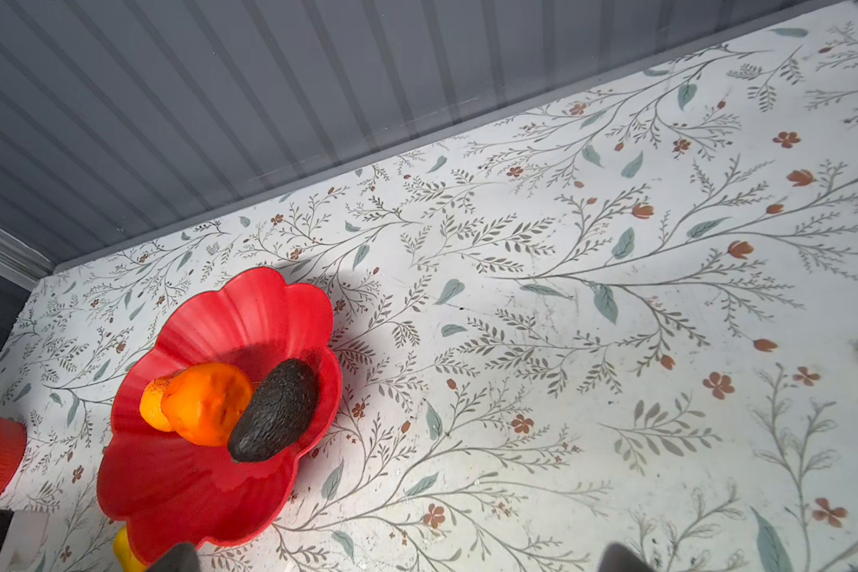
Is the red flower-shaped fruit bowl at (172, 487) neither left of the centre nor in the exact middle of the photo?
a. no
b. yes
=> a.
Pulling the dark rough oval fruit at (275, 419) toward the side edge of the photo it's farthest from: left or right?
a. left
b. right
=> b.
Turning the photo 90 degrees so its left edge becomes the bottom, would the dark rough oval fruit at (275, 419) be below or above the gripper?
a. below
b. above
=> a.
